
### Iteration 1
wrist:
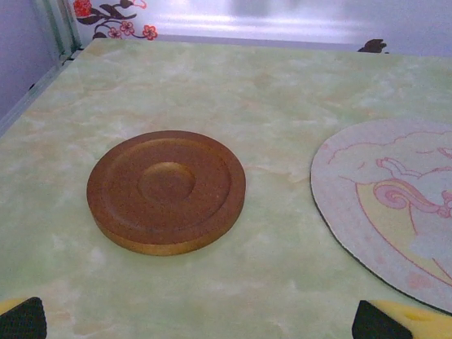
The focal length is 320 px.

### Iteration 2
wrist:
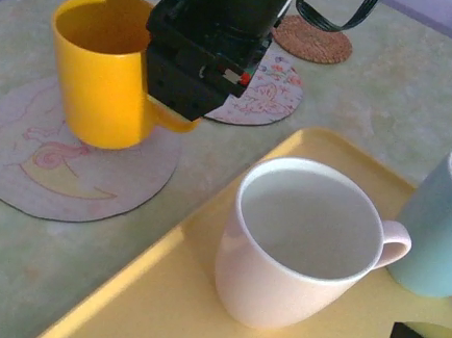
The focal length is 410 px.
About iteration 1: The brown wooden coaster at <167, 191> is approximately 10.6 centimeters in width.
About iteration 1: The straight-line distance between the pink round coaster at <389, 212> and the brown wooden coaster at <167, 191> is 14.8 centimeters.
